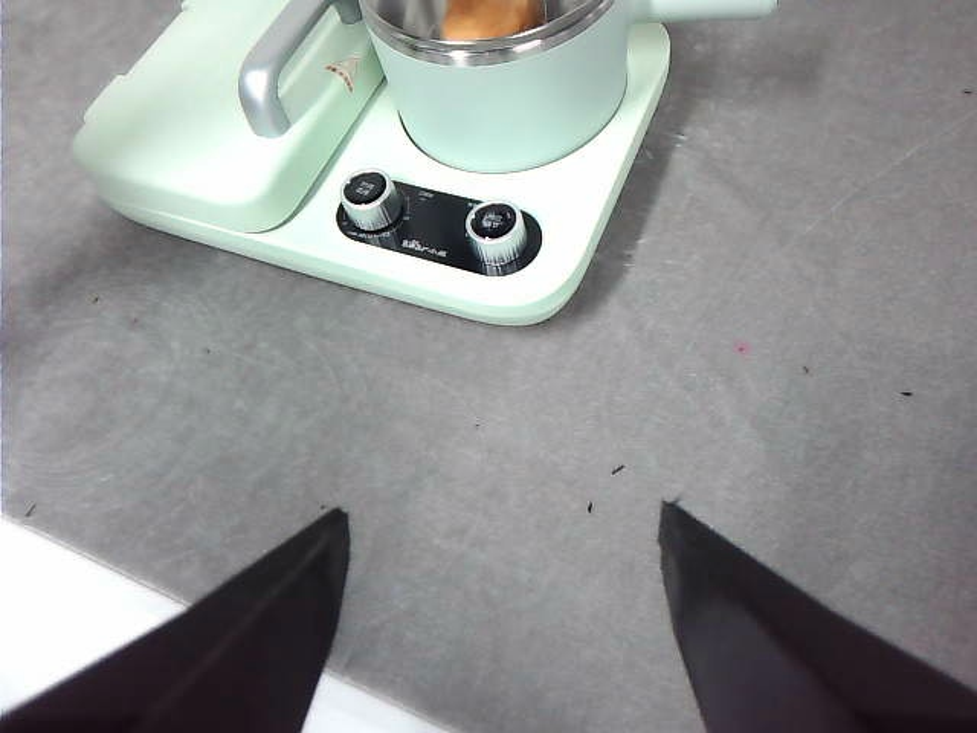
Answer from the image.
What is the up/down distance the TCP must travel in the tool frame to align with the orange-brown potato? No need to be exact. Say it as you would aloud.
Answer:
four inches up
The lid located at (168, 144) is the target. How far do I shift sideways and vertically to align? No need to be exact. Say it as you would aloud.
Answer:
eight inches to the left and two inches up
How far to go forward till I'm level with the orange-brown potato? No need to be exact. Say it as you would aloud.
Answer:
twelve inches
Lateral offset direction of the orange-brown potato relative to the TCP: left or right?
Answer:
left
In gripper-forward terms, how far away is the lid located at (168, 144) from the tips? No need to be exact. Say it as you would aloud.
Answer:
fourteen inches
